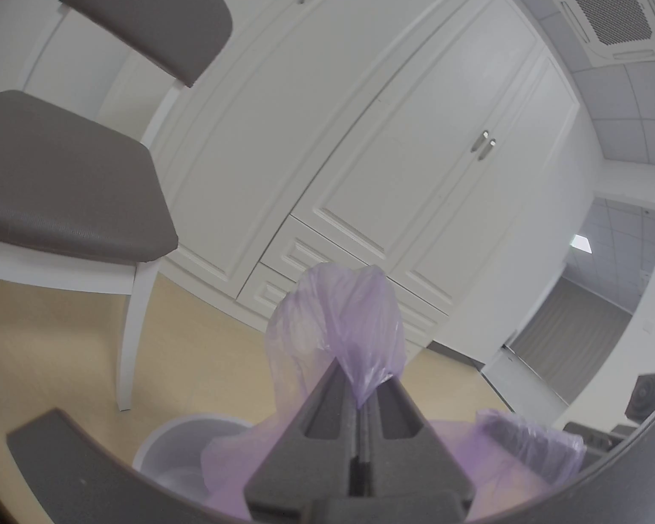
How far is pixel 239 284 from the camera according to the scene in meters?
0.741

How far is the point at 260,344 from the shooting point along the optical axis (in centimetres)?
77.8

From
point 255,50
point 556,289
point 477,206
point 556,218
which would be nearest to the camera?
point 255,50

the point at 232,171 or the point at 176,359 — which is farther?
the point at 232,171

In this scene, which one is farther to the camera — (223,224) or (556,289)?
(556,289)

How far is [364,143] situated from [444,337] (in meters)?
1.720

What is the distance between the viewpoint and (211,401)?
489 millimetres

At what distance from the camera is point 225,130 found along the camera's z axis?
0.551 meters

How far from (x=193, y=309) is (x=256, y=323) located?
0.233 meters

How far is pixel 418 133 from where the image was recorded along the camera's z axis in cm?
58.7

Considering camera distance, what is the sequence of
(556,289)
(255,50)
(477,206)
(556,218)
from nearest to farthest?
(255,50) < (477,206) < (556,218) < (556,289)

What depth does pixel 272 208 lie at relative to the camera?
0.651m

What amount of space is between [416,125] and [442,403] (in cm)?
140.9

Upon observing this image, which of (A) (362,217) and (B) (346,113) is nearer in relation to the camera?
(B) (346,113)

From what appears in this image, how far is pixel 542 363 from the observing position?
3.758 metres

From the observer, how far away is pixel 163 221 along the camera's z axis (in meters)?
0.235

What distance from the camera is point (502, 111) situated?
1.809 feet

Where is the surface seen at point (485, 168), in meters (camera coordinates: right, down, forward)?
(0.578, -0.338, 0.641)

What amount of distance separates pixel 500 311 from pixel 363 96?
2102mm

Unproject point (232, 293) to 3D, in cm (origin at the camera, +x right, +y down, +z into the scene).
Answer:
(-33.1, 11.2, 75.2)

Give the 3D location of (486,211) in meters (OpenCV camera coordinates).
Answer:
(0.612, -0.188, 0.707)

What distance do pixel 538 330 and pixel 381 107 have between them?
7008 mm

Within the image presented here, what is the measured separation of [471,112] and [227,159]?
82.2cm
